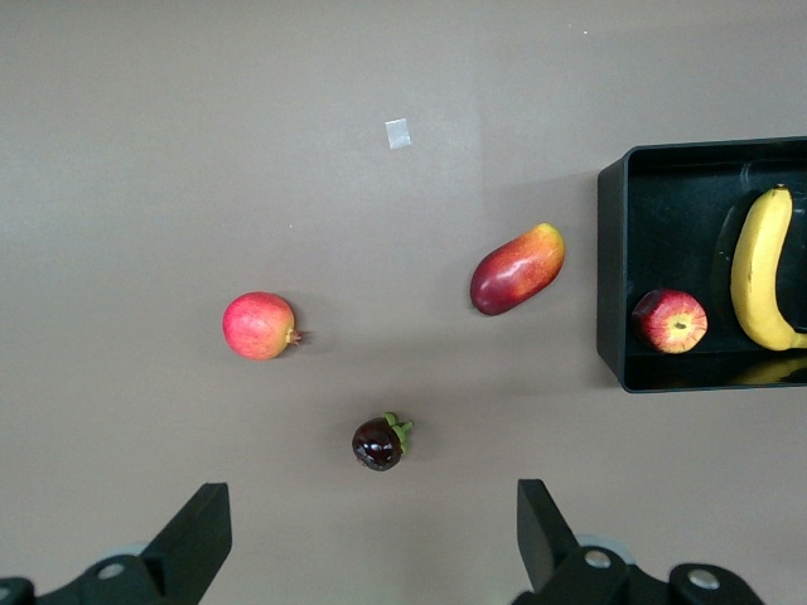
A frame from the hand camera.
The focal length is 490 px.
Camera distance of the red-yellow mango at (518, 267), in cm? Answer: 51.1 centimetres
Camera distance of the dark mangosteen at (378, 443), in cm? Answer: 55.6 centimetres
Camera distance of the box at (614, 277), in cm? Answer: 50.3 centimetres
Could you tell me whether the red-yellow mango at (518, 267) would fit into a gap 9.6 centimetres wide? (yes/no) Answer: Yes
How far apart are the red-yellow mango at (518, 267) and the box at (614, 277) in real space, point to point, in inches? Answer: 3.9 inches
